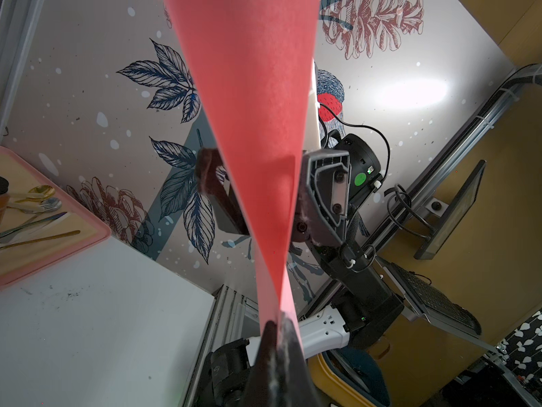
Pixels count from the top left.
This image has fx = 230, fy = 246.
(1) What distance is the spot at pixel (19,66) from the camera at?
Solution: Somewhere near 56.4 cm.
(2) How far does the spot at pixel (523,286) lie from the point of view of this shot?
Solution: 77.8 cm, roughly.
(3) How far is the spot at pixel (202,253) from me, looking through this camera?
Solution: Estimated at 72.5 cm.
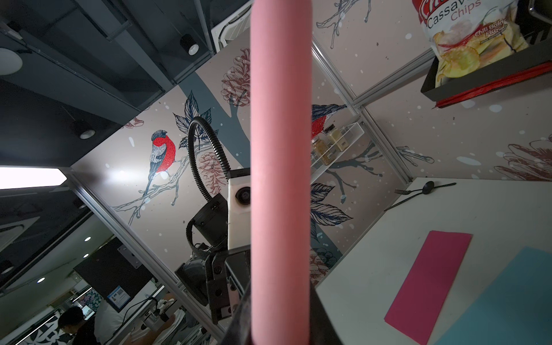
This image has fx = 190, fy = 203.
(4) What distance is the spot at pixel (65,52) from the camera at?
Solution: Somewhere near 226.3 cm.
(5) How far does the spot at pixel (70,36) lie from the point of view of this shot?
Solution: 219.2 cm, roughly.
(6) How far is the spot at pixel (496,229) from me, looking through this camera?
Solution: Estimated at 48.4 cm.
